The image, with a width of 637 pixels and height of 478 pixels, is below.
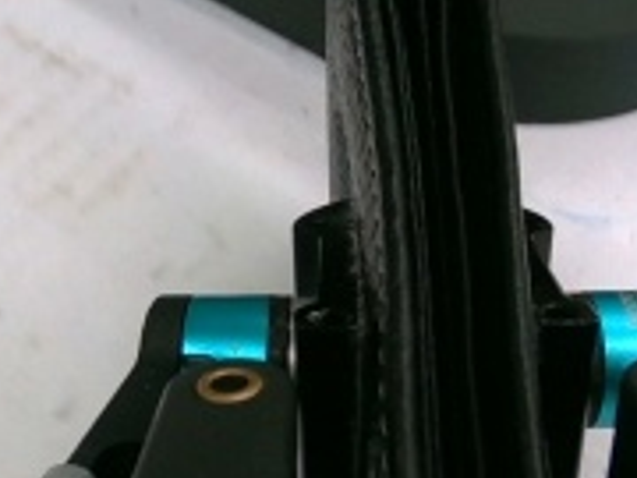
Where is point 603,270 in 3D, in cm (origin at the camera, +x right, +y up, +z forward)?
(6.6, -0.7, 17.6)

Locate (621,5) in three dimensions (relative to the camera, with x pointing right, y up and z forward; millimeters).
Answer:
(88, 68, 226)

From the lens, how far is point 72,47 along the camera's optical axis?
0.23 metres

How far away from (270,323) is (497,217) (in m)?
0.03

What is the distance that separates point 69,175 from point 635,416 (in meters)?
0.16

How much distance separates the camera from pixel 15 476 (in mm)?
155

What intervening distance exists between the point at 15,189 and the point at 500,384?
0.522ft

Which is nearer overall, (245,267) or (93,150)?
(245,267)

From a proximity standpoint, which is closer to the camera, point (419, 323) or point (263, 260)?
point (419, 323)

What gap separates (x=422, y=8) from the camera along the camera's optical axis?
0.261ft

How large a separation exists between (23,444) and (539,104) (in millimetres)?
145

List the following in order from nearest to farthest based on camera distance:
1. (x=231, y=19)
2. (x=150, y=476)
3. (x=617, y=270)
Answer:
(x=150, y=476) → (x=617, y=270) → (x=231, y=19)

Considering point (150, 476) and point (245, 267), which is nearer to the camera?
point (150, 476)

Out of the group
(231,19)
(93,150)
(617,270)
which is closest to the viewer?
(617,270)

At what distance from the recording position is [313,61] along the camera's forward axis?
21.8 centimetres

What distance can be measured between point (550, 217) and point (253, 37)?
9.9cm

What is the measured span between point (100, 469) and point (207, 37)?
0.17 metres

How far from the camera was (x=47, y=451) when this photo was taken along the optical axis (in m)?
0.16

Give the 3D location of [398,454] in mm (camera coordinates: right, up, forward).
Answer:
(8, -21, 73)

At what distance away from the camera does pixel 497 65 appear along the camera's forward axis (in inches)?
3.04

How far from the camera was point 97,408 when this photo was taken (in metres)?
0.16

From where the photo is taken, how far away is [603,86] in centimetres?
19.1

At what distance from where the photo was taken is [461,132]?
77 mm
